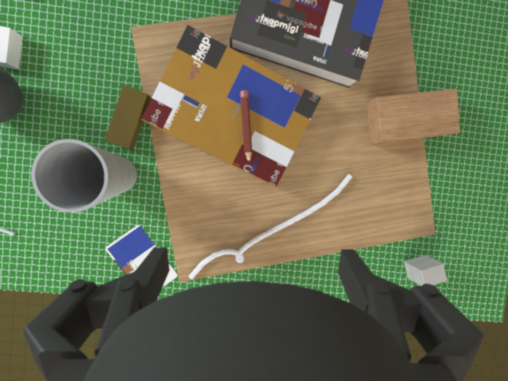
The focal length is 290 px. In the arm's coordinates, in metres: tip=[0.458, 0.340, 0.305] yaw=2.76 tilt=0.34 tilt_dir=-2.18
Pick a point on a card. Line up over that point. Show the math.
Card: pixel (133, 252)
Where the gripper would land: (237, 198)
Error right in the picture ~ -0.136 m
Error up in the picture ~ -0.071 m
Picture right, in the arm's axes = (cos(yaw), sin(yaw)) = (cos(2.76), sin(2.76)) = (-0.928, 0.372)
Picture up, in the arm's axes = (-sin(yaw), cos(yaw)) = (-0.372, -0.928)
Move = error right * picture right + error up * picture up = -0.136 * (-0.928, 0.372) + (-0.071) * (-0.372, -0.928) = (0.153, 0.015) m
Goal = tip + move = (0.458, 0.340) + (0.153, 0.015) = (0.611, 0.355) m
Length of the move = sqrt(0.153**2 + 0.015**2) = 0.154 m
Already lined up (within 0.02 m)? 0.154 >= 0.02, so no
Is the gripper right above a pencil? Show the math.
Pencil: pixel (246, 124)
Where the gripper would land: (237, 198)
Error right in the picture ~ 0.009 m
Error up in the picture ~ 0.093 m
Picture right, in the arm's axes = (cos(yaw), sin(yaw)) = (cos(2.76), sin(2.76)) = (-0.928, 0.372)
Picture up, in the arm's axes = (-sin(yaw), cos(yaw)) = (-0.372, -0.928)
Move = error right * picture right + error up * picture up = 0.009 * (-0.928, 0.372) + 0.093 * (-0.372, -0.928) = (-0.043, -0.083) m
Goal = tip + move = (0.458, 0.340) + (-0.043, -0.083) = (0.415, 0.257) m
Length of the move = sqrt((-0.043)**2 + (-0.083)**2) = 0.093 m
Lined up (within 0.02 m)? 0.093 >= 0.02, so no
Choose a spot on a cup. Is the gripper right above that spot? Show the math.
Cup: pixel (79, 175)
Where the gripper would land: (237, 198)
Error right in the picture ~ -0.179 m
Error up in the picture ~ 0.030 m
Picture right, in the arm's axes = (cos(yaw), sin(yaw)) = (cos(2.76), sin(2.76)) = (-0.928, 0.372)
Picture up, in the arm's axes = (-sin(yaw), cos(yaw)) = (-0.372, -0.928)
Move = error right * picture right + error up * picture up = -0.179 * (-0.928, 0.372) + 0.030 * (-0.372, -0.928) = (0.155, -0.094) m
Goal = tip + move = (0.458, 0.340) + (0.155, -0.094) = (0.613, 0.246) m
Length of the move = sqrt(0.155**2 + (-0.094)**2) = 0.181 m
Lined up (within 0.02 m)? 0.181 >= 0.02, so no
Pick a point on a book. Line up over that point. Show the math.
Book: pixel (214, 106)
Where the gripper would land: (237, 198)
Error right in the picture ~ -0.030 m
Error up in the picture ~ 0.115 m
Picture right, in the arm's axes = (cos(yaw), sin(yaw)) = (cos(2.76), sin(2.76)) = (-0.928, 0.372)
Picture up, in the arm's axes = (-sin(yaw), cos(yaw)) = (-0.372, -0.928)
Move = error right * picture right + error up * picture up = -0.030 * (-0.928, 0.372) + 0.115 * (-0.372, -0.928) = (-0.015, -0.118) m
Goal = tip + move = (0.458, 0.340) + (-0.015, -0.118) = (0.443, 0.222) m
Length of the move = sqrt((-0.015)**2 + (-0.118)**2) = 0.119 m
Already lined up (within 0.02 m)? 0.119 >= 0.02, so no
